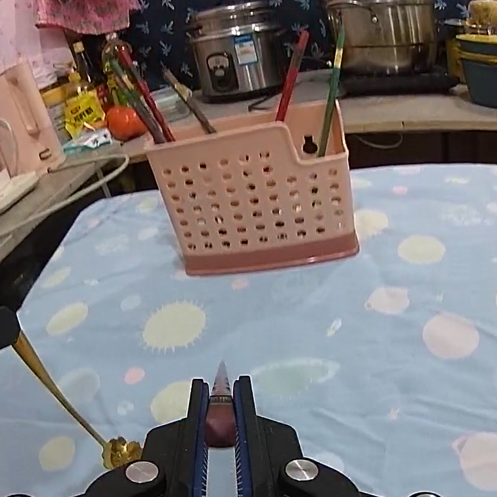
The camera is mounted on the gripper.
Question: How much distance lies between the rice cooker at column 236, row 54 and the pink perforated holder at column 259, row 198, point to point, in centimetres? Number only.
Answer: 71.4

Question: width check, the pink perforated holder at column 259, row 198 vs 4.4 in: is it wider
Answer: yes

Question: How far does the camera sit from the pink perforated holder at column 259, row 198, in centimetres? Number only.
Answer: 36.9

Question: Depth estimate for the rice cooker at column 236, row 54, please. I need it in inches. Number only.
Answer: 34.7

